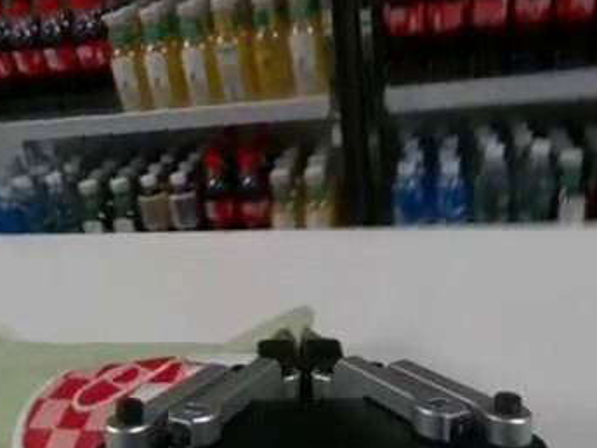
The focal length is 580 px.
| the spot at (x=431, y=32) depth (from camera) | 102.4 centimeters |
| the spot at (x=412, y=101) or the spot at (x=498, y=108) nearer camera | the spot at (x=412, y=101) |
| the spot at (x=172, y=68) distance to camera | 112.3 centimeters |
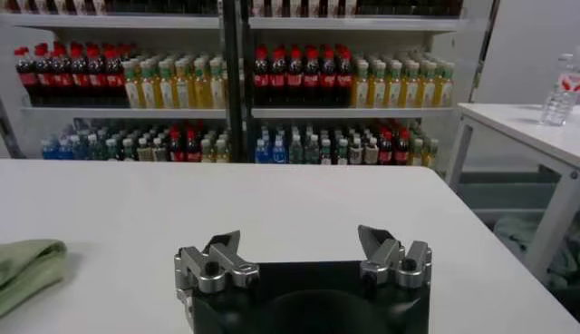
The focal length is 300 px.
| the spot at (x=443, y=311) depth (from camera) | 31.5 centimeters |
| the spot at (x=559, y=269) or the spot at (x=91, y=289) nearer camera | the spot at (x=91, y=289) |
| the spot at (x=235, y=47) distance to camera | 110.9 centimeters |
